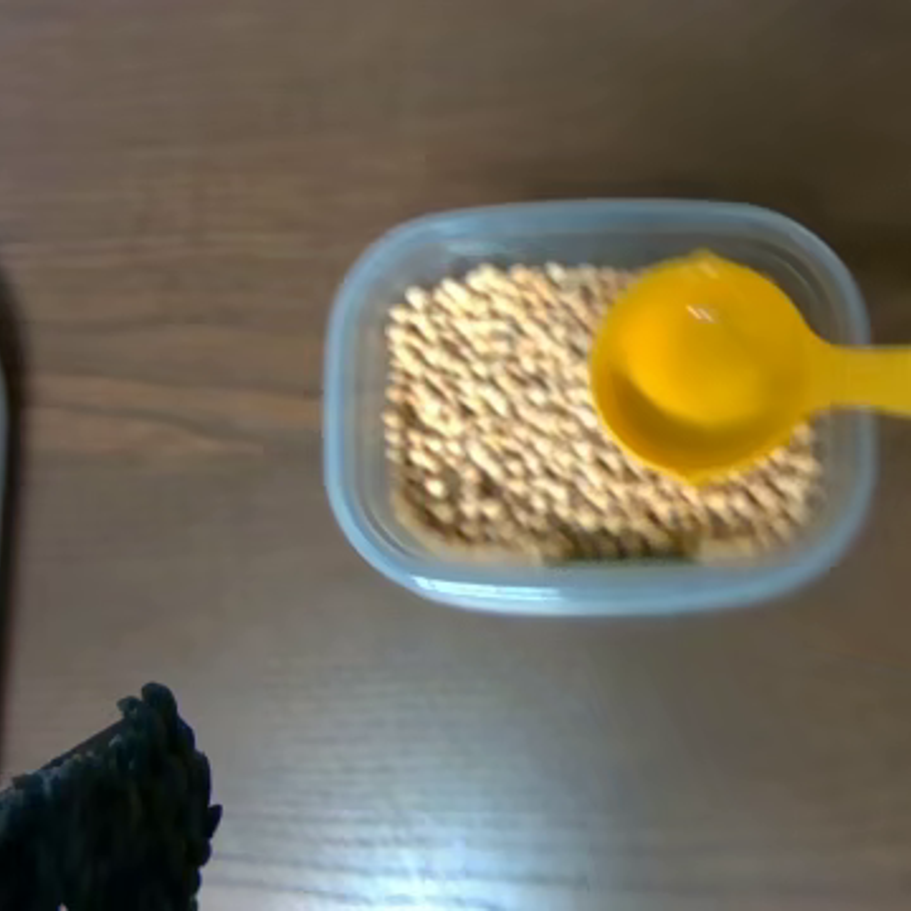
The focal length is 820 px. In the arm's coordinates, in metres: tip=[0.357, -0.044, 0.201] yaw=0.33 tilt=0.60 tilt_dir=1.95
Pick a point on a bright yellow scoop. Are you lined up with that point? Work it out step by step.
Bright yellow scoop: pixel (719, 370)
Spot straight below the gripper: (600, 642)
Offset right in the picture ≈ 0.036 m
Offset up in the picture ≈ 0.084 m
Picture right, in the arm's axes = (cos(yaw), sin(yaw)) = (cos(0.33), sin(0.33)) = (0.946, 0.324)
Picture up, in the arm's axes = (-sin(yaw), cos(yaw)) = (-0.324, 0.946)
Move = offset right · picture right + offset up · picture up = 0.036 · (0.946, 0.324) + 0.084 · (-0.324, 0.946) = (0.007, 0.091) m
Goal = tip + move = (0.357, -0.044) + (0.007, 0.091) = (0.364, 0.047) m
Length of the move = √(0.007² + 0.091²) = 0.091 m
Lined up (within 0.02 m)? 0.091 ≥ 0.02, so no
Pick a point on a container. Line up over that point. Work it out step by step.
Container: pixel (595, 231)
Spot straight below the gripper: (600, 642)
Offset right in the picture ≈ -0.001 m
Offset up in the picture ≈ 0.125 m
Picture right, in the arm's axes = (cos(yaw), sin(yaw)) = (cos(0.33), sin(0.33)) = (0.946, 0.324)
Picture up, in the arm's axes = (-sin(yaw), cos(yaw)) = (-0.324, 0.946)
Move = offset right · picture right + offset up · picture up = -0.001 · (0.946, 0.324) + 0.125 · (-0.324, 0.946) = (-0.041, 0.118) m
Goal = tip + move = (0.357, -0.044) + (-0.041, 0.118) = (0.316, 0.074) m
Length of the move = √((-0.041)² + 0.118²) = 0.125 m
Lined up to begin with (within 0.02 m)? 0.125 ≥ 0.02, so no
